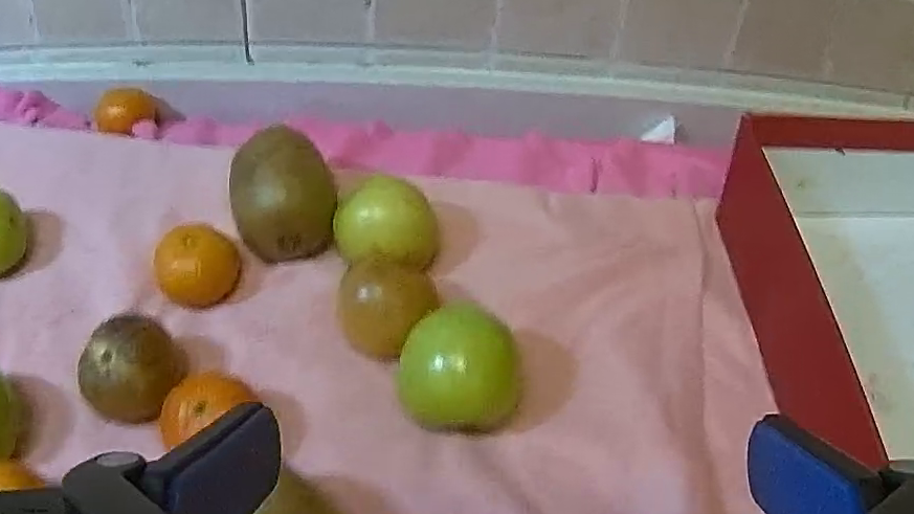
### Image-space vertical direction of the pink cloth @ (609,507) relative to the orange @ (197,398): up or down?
Down.

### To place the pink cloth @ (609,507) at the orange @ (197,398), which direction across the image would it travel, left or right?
Left.

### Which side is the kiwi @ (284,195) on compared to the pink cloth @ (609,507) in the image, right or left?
Left.

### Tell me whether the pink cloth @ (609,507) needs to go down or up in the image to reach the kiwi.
Up.

